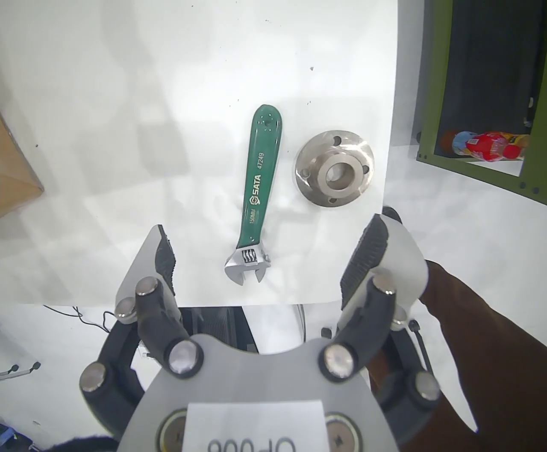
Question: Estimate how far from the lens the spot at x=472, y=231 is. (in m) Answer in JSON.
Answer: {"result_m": 0.75}

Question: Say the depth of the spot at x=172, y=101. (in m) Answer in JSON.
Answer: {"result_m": 0.15}

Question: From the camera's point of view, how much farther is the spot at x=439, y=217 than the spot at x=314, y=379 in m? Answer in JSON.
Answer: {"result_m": 0.69}

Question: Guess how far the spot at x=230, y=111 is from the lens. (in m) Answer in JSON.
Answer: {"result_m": 0.15}

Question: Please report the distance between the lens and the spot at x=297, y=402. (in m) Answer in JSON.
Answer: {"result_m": 0.05}

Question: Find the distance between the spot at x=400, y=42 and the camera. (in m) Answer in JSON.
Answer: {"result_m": 0.56}

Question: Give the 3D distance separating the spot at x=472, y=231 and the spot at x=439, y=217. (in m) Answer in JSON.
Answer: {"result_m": 0.17}

